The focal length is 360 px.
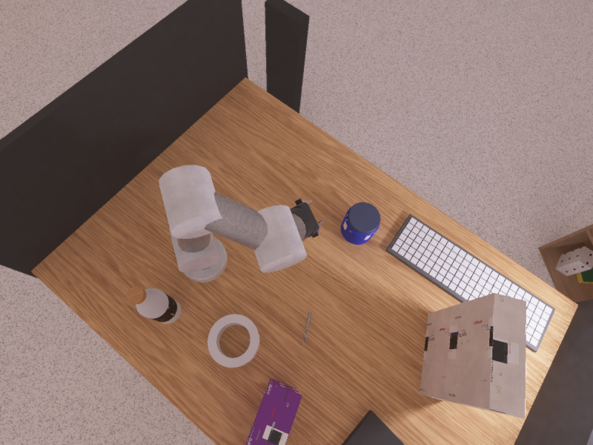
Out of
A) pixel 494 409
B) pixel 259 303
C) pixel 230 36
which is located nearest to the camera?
pixel 494 409

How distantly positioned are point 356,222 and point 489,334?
377 millimetres

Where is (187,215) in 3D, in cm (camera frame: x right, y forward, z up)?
(-17.2, 57.2, 1.1)

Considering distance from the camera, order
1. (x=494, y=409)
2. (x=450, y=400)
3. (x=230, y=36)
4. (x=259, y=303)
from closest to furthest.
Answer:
1. (x=494, y=409)
2. (x=450, y=400)
3. (x=259, y=303)
4. (x=230, y=36)

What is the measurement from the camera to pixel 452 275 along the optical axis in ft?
3.092

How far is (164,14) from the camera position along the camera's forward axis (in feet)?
7.851

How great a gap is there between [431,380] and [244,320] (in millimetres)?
439

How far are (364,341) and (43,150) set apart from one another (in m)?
0.810

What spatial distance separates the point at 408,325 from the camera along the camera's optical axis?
0.907 m

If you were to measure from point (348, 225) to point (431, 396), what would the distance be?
421 millimetres

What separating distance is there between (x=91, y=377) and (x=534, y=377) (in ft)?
5.492

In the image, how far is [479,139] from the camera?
7.171 ft

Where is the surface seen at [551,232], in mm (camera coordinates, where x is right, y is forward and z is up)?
(1395, 1993, -55)

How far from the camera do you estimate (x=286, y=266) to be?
2.265 ft

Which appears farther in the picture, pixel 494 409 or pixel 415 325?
pixel 415 325

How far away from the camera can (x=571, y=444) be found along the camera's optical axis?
2.273ft

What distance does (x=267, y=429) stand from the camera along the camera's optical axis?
0.619 m

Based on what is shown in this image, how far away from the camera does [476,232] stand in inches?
77.38

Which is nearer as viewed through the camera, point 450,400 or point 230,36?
point 450,400

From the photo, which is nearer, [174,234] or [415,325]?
[174,234]

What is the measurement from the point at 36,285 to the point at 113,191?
3.707 feet

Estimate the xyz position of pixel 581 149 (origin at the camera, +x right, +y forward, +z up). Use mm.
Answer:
(1729, 2206, 443)

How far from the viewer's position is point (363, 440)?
2.588ft
